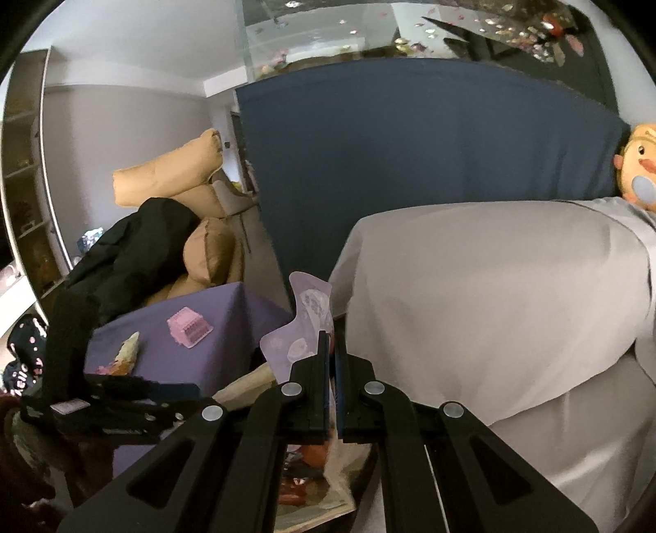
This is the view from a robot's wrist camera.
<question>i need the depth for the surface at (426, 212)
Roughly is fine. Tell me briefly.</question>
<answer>Around 31 centimeters.</answer>
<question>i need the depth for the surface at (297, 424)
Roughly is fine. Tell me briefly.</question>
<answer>Around 7 centimeters.</answer>
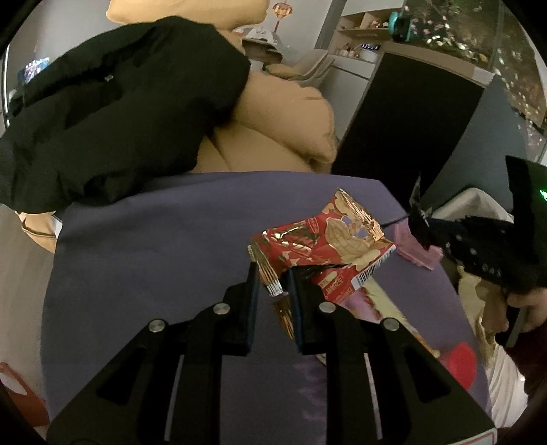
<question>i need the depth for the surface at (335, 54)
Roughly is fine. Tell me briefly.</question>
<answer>Around 239 centimeters.</answer>
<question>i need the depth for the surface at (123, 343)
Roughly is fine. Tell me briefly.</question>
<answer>Around 12 centimeters.</answer>
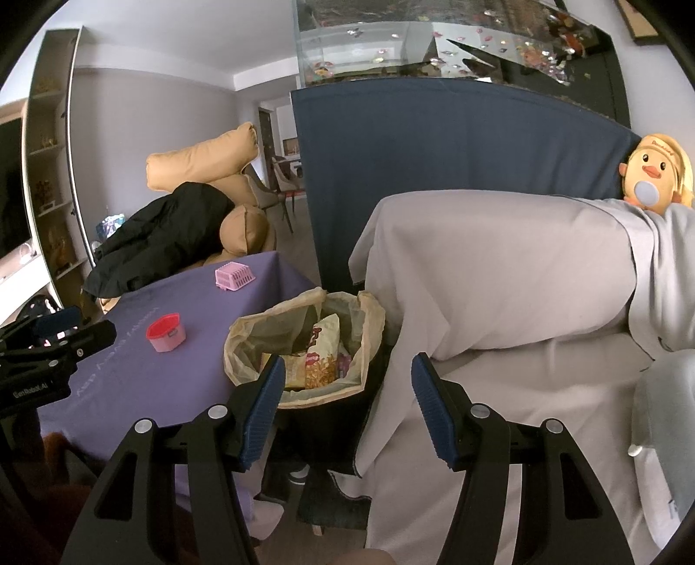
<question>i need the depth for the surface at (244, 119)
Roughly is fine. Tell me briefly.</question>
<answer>Around 392 centimeters.</answer>
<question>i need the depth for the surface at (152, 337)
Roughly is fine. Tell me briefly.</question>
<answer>Around 32 centimeters.</answer>
